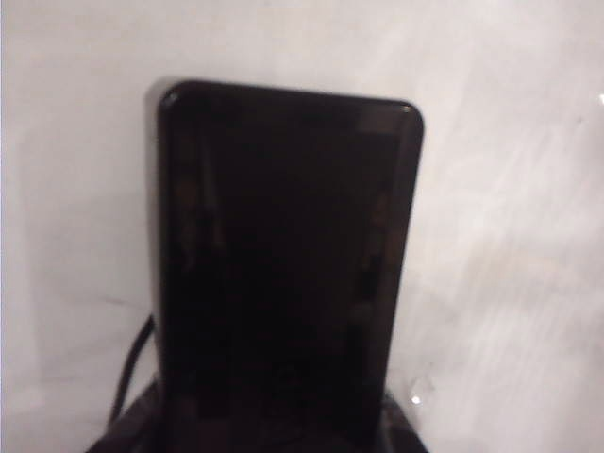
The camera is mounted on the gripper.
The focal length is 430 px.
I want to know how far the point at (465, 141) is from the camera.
4.3 in
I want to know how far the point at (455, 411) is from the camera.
5.4 in
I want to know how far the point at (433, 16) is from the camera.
3.8 in
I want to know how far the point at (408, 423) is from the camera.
3.4 in
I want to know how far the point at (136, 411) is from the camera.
3.3 in
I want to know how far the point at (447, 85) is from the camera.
4.1 in
